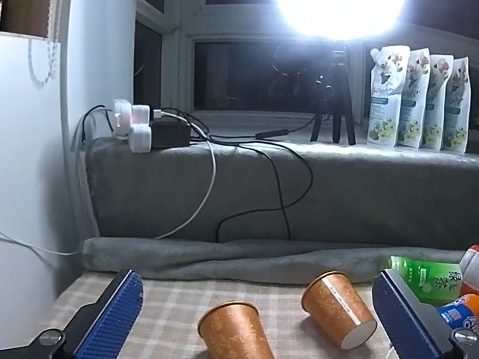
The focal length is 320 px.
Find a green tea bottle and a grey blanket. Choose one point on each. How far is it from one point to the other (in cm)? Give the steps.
Green tea bottle: pixel (435, 282), depth ≈ 37.9 cm
Grey blanket: pixel (262, 261), depth ≈ 47.1 cm
Difference across the image ≈ 24.5 cm
Depth difference = 47.1 − 37.9 = 9.2 cm
Distance = √(difference across the image² + depth difference²) = √(24.5² + 9.2²) = 26.2 cm
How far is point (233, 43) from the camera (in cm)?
116.0
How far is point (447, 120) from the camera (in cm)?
63.5
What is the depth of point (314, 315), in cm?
36.0
